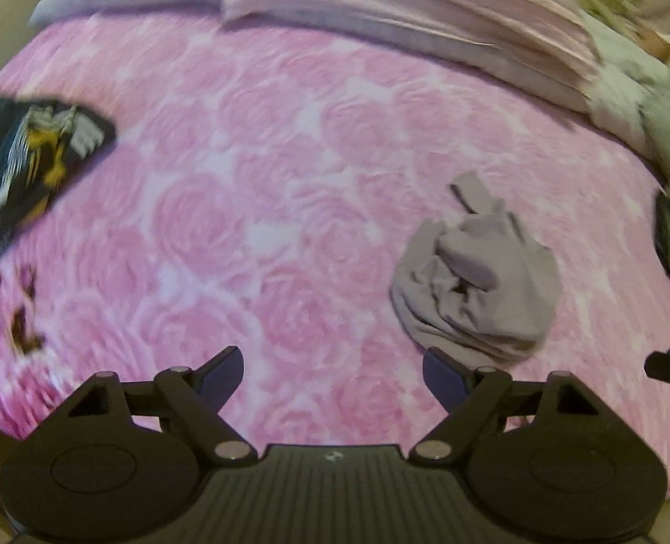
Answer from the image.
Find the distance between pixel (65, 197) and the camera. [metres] Pixel (65, 197) sits about 0.346 metres away.
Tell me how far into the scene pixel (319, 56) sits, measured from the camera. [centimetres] 50.5 centimetres from the camera.
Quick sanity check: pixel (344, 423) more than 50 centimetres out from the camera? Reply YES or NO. NO
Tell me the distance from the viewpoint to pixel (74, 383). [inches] It's 10.7 inches away.
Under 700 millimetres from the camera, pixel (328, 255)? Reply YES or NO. YES
